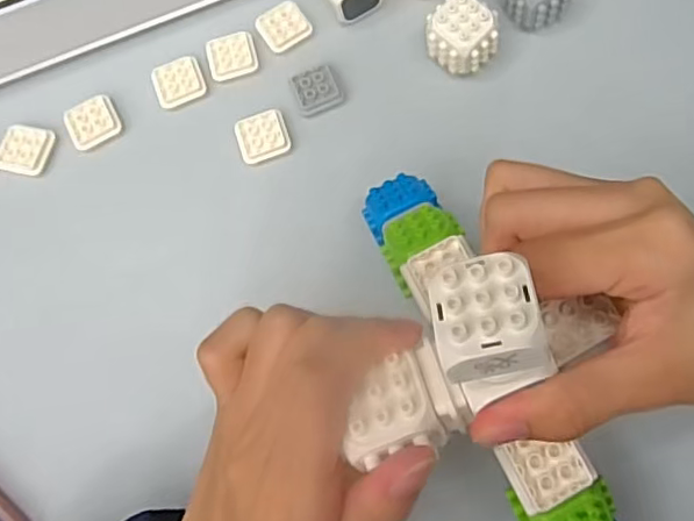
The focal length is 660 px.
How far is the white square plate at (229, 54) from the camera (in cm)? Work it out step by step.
Endpoints: (207, 65), (257, 52)
Actual size ≈ 3.1 cm
Size in pixels = sqrt((257 - 207)^2 + (65 - 52)^2) = 52 px
Distance from the camera = focal length * actual size / size in pixels = 660 * 3.1 / 52 = 39.3 cm
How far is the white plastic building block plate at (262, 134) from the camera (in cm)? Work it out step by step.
Endpoints: (238, 146), (288, 129)
Actual size ≈ 3.0 cm
Size in pixels = sqrt((288 - 238)^2 + (146 - 129)^2) = 53 px
Distance from the camera = focal length * actual size / size in pixels = 660 * 3.0 / 53 = 37.4 cm
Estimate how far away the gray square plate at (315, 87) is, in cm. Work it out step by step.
Endpoints: (295, 99), (341, 80)
Actual size ≈ 2.9 cm
Size in pixels = sqrt((341 - 295)^2 + (99 - 80)^2) = 50 px
Distance from the camera = focal length * actual size / size in pixels = 660 * 2.9 / 50 = 38.3 cm
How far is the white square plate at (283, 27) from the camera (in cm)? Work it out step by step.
Endpoints: (262, 40), (305, 14)
Actual size ≈ 3.0 cm
Size in pixels = sqrt((305 - 262)^2 + (40 - 14)^2) = 50 px
Distance from the camera = focal length * actual size / size in pixels = 660 * 3.0 / 50 = 39.6 cm
